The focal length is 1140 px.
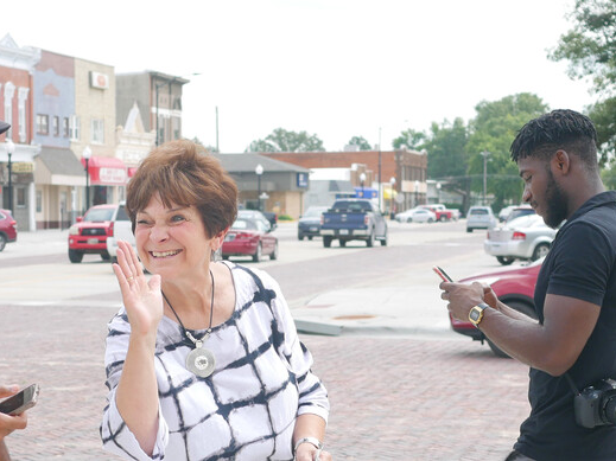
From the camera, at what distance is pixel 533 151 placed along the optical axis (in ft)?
11.8

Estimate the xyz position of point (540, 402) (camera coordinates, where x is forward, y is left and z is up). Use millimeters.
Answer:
(3540, -716, -531)

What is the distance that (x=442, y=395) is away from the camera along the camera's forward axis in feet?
33.4

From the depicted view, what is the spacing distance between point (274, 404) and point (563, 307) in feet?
2.99

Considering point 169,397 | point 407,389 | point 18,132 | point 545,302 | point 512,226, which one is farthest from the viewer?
point 18,132

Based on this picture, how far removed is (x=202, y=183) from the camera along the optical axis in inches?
119

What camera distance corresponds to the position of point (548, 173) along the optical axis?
3592 mm

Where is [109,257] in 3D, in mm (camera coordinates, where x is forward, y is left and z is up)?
(31506, 5525, -761)

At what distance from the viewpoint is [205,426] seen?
9.60 ft

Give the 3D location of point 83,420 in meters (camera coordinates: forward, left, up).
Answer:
(8.75, 1.74, -1.47)

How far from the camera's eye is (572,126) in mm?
3573

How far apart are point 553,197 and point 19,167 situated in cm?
5412

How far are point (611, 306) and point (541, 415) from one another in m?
0.41

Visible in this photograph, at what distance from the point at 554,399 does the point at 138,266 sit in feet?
4.70

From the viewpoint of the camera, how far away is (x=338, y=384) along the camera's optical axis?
423 inches

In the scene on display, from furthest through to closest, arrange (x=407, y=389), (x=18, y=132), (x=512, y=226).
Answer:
(x=18, y=132) > (x=512, y=226) > (x=407, y=389)

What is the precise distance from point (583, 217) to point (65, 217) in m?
60.2

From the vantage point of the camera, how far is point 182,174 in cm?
300

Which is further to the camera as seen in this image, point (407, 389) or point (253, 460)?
point (407, 389)

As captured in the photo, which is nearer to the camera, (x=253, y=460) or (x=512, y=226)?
(x=253, y=460)

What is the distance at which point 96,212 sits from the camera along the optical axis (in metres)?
31.9

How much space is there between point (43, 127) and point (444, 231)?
80.5 ft

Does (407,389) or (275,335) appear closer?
(275,335)
